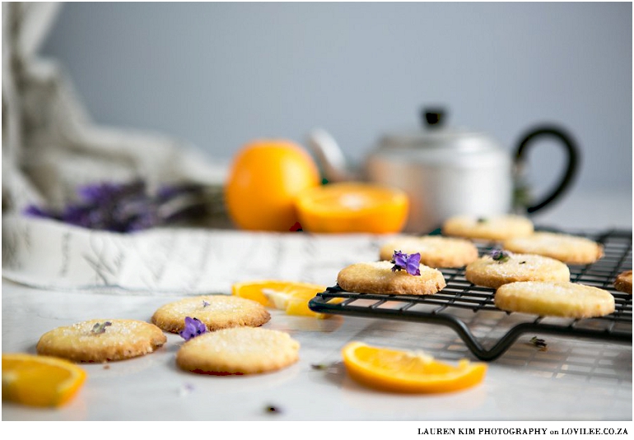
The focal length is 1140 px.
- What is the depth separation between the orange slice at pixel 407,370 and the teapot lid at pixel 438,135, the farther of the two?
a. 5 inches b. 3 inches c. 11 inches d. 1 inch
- c. 11 inches
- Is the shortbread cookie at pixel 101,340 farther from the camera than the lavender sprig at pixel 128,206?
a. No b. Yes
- a. No
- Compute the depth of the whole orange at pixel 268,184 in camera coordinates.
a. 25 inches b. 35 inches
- b. 35 inches
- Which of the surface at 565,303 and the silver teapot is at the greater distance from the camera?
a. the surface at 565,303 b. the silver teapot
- b. the silver teapot
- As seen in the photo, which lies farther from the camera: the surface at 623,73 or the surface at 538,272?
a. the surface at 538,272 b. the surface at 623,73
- b. the surface at 623,73
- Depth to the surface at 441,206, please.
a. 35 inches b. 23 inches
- a. 35 inches
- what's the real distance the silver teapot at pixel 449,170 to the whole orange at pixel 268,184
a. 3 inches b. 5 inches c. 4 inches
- b. 5 inches
